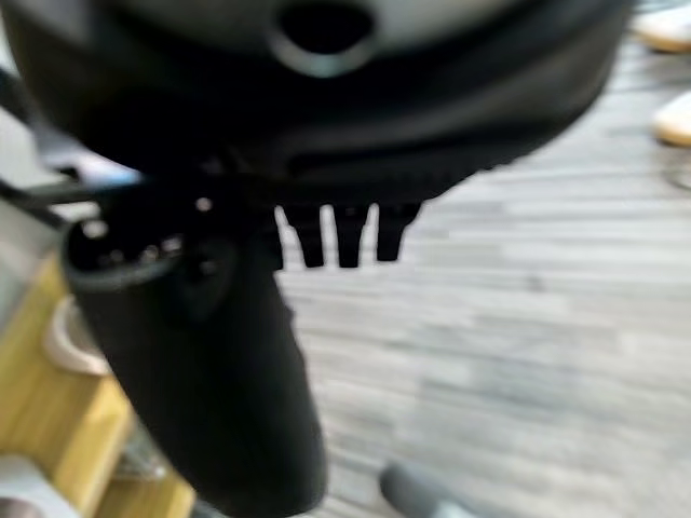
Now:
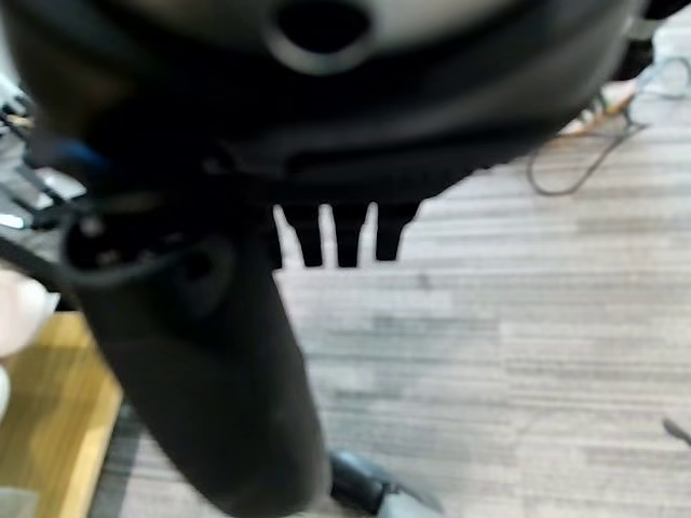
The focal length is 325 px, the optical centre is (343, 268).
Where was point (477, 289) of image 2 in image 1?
[594, 297]
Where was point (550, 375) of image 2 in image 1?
[676, 397]
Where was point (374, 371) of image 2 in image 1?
[469, 367]
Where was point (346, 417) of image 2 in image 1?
[438, 405]
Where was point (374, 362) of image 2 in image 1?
[470, 358]
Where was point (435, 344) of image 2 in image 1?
[539, 349]
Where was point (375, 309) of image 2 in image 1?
[474, 307]
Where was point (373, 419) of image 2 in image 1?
[465, 412]
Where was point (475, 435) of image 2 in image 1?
[579, 447]
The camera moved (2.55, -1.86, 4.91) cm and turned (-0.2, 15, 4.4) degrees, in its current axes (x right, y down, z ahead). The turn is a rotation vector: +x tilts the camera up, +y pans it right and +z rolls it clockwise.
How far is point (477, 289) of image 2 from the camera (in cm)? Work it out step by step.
Match in image 1: (594, 297)
Lens distortion: small
Corrected for the turn = (594, 297) rotated by (0.2, -15, -4.4) degrees = (480, 278)
Shift in y = 278 - 289 = -11 px
Pixels from centre = 278 - 268 = 10 px
Depth = (focal length * move down - pixels from centre * move ahead) / shift = (325 * (-1.86) - 10 * 4.91) / (-11) = (-604.5 - 49.1) / (-11) = -653.6 / (-11) = 59.4 cm
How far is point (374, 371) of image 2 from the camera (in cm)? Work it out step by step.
Match in image 1: (469, 367)
Lens distortion: small
Corrected for the turn = (469, 367) rotated by (0.2, -15, -4.4) degrees = (385, 353)
Shift in y = 353 - 371 = -18 px
Pixels from centre = 353 - 268 = 85 px
Depth = (focal length * move down - pixels from centre * move ahead) / shift = (325 * (-1.86) - 85 * 4.91) / (-18) = (-604.5 - 417.35) / (-18) = -1021.85 / (-18) = 56.8 cm
